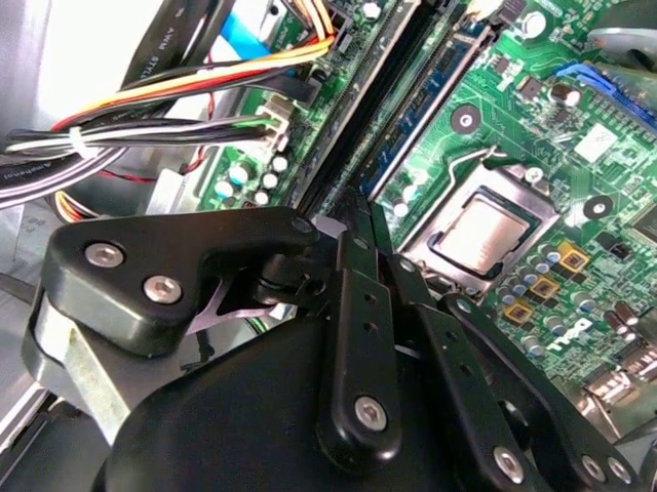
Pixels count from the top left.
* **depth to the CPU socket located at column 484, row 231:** 18.1 centimeters
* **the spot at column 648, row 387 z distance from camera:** 21.5 centimeters
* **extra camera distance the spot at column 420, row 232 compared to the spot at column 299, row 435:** 12.2 centimeters
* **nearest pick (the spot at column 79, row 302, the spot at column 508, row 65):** the spot at column 79, row 302
